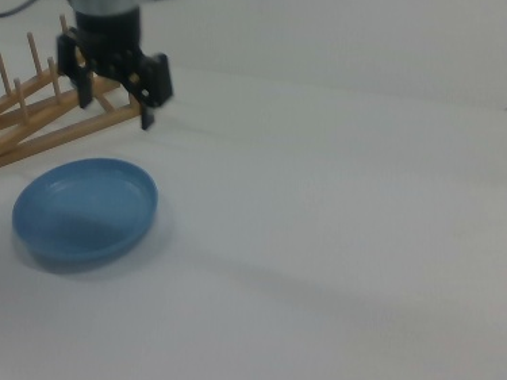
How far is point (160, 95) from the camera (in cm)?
92.9
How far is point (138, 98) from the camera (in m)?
0.95
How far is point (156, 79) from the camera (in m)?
0.92
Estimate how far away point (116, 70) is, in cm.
93.4
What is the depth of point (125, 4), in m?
0.87
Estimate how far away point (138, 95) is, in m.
0.95
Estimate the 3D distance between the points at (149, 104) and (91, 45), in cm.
10.2
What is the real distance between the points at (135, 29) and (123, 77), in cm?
6.2
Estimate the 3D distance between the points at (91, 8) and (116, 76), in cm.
10.4
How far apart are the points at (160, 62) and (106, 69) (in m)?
0.07
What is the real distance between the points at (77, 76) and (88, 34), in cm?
10.2
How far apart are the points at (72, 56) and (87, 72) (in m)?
0.04
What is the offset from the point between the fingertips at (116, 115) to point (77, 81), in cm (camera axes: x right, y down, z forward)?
-4.7, -4.1, -1.3
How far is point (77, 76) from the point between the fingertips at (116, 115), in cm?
6.9
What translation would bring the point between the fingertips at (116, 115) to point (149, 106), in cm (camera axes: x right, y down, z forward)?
3.9, -1.2, -5.8
